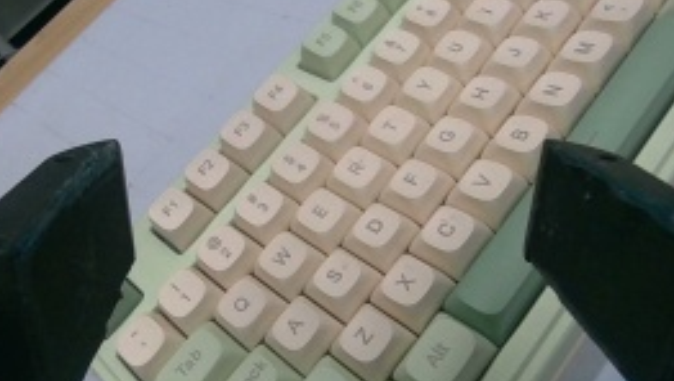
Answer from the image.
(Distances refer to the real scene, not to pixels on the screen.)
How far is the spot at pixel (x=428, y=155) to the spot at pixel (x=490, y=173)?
Around 2.2 centimeters.
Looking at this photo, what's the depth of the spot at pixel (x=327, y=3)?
Around 29.2 centimeters.
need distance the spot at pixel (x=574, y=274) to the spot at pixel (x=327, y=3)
Around 22.9 centimeters.
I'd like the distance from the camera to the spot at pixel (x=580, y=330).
Around 15.2 centimeters.
